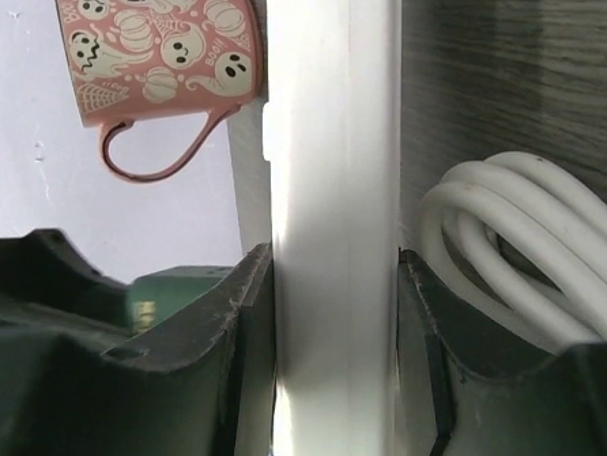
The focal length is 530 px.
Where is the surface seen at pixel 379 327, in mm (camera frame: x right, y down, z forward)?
(18, 23, 126)

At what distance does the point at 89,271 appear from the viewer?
299mm

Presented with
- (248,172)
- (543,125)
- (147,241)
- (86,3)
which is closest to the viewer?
(543,125)

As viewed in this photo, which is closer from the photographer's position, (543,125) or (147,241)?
(543,125)

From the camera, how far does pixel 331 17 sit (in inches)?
4.43

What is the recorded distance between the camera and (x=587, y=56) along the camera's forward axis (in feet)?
0.383

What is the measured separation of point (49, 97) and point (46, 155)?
5.7 cm

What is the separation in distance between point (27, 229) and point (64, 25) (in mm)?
299

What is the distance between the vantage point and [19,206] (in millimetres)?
537

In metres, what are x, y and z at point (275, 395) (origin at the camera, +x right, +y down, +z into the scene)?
(-0.006, 0.039, 0.129)

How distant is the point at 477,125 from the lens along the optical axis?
0.161m

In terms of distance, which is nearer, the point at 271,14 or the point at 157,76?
the point at 271,14

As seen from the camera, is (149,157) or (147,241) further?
(147,241)

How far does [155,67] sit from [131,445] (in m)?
0.308

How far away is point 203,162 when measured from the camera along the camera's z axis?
581mm

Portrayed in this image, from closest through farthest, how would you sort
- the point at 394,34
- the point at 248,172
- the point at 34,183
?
the point at 394,34 < the point at 248,172 < the point at 34,183

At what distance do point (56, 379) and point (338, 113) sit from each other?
8.7cm

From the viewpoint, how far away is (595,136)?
0.394 feet

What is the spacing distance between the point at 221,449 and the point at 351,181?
0.204ft

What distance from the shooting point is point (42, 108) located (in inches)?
19.96

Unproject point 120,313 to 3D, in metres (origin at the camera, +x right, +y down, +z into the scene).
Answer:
(-0.092, 0.043, 0.282)

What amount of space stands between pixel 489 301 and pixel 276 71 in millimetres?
79

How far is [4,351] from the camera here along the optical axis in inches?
1.45
